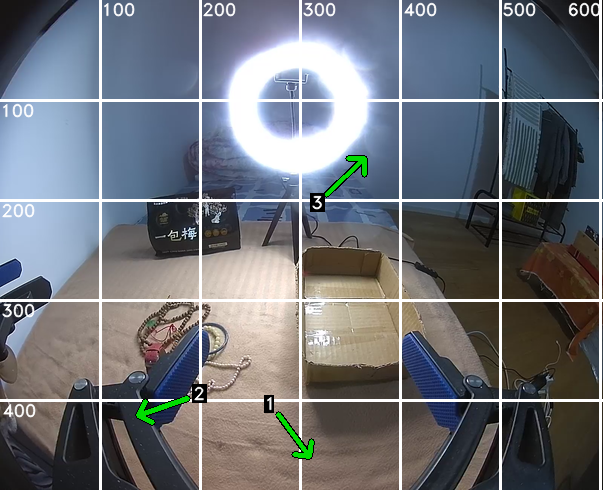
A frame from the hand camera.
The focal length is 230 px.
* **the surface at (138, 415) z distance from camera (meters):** 0.044
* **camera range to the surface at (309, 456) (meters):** 0.200
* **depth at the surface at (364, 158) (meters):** 1.643
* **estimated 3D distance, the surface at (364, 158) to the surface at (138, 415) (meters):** 1.886
